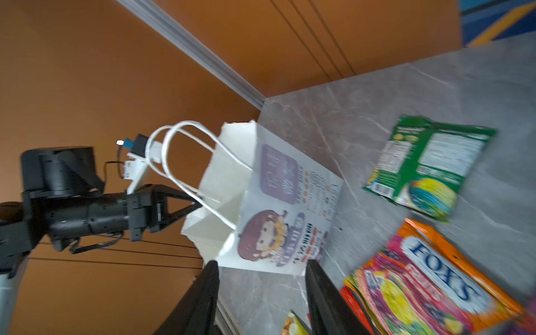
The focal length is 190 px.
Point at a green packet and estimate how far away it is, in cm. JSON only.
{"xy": [430, 151], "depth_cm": 31.4}
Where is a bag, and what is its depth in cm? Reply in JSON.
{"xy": [274, 200], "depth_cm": 27.5}
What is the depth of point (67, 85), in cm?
48.5
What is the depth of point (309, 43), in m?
0.475
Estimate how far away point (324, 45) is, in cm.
46.6
